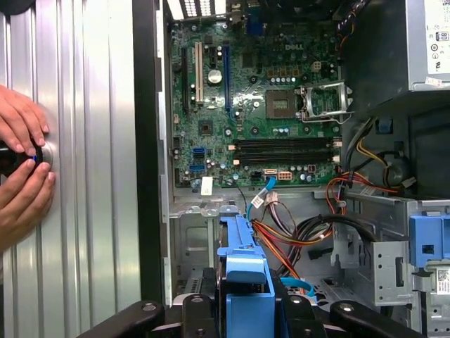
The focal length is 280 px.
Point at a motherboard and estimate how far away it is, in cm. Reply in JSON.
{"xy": [241, 134], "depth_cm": 40.7}
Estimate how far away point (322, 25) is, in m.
0.405
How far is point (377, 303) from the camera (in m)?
0.260
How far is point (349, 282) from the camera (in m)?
0.392
